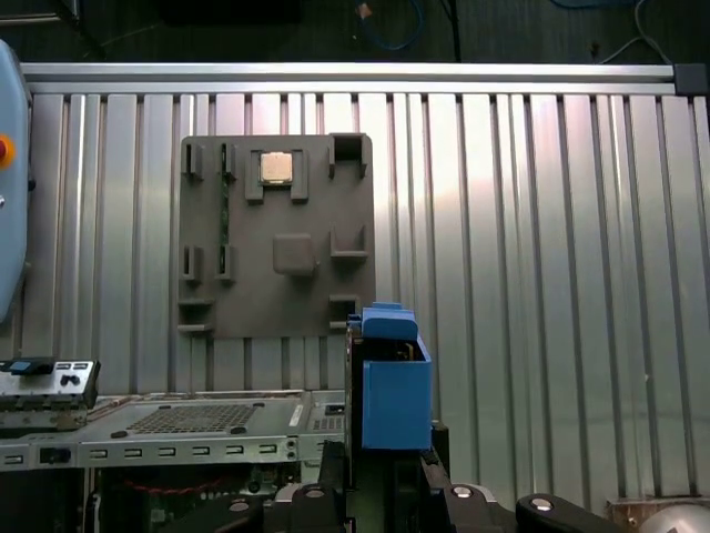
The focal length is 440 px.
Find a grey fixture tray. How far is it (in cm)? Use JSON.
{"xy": [277, 211], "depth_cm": 46.7}
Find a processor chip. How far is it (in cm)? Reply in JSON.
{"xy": [277, 166], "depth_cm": 45.9}
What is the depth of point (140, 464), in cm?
28.4
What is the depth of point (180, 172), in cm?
47.2
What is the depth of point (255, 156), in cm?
46.3
